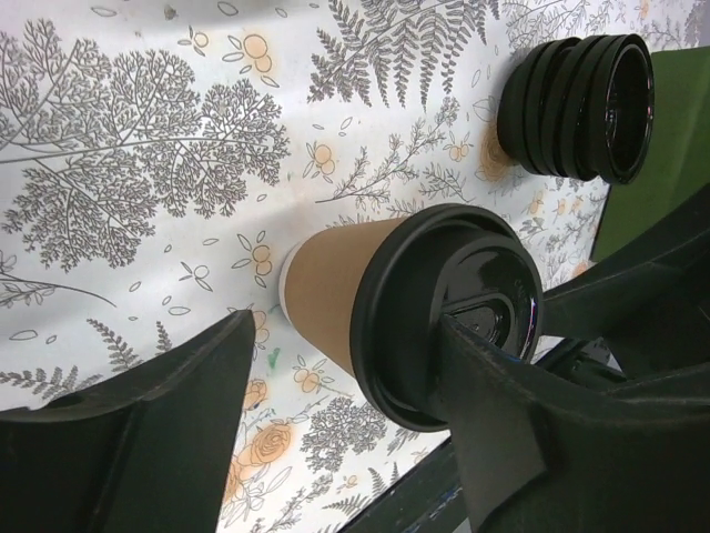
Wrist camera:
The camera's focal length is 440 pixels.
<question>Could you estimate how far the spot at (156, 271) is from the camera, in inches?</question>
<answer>~7.6 inches</answer>
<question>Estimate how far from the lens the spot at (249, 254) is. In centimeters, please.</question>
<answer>~21.9 centimeters</answer>
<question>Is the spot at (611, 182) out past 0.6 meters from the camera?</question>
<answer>no</answer>
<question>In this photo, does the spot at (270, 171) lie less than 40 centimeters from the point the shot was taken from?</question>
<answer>yes</answer>
